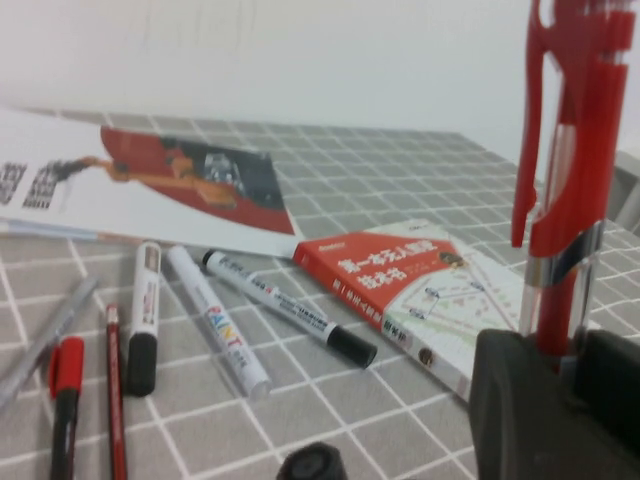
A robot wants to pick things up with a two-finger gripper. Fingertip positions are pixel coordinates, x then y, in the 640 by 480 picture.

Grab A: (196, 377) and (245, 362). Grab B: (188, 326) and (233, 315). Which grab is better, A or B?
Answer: B

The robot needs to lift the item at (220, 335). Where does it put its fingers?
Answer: [[183, 319], [234, 312]]

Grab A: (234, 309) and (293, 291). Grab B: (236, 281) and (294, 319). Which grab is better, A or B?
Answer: A

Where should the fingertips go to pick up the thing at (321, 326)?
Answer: [[253, 319], [304, 298]]

